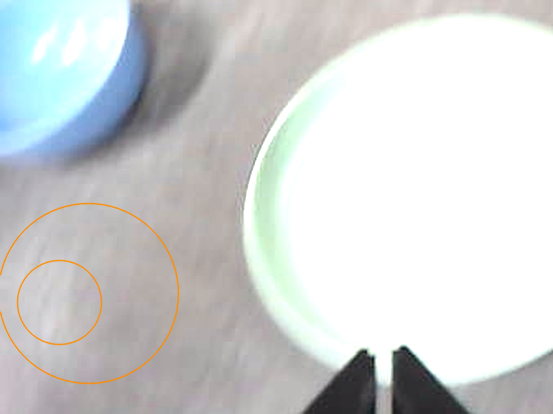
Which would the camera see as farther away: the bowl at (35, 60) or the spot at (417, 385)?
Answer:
bowl at (35, 60)
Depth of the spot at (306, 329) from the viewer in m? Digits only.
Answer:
0.352
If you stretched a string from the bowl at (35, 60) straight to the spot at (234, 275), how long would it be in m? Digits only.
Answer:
0.231
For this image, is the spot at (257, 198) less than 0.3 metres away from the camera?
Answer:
No.
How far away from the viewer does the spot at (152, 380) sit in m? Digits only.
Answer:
0.398
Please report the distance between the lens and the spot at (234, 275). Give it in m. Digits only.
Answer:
0.408
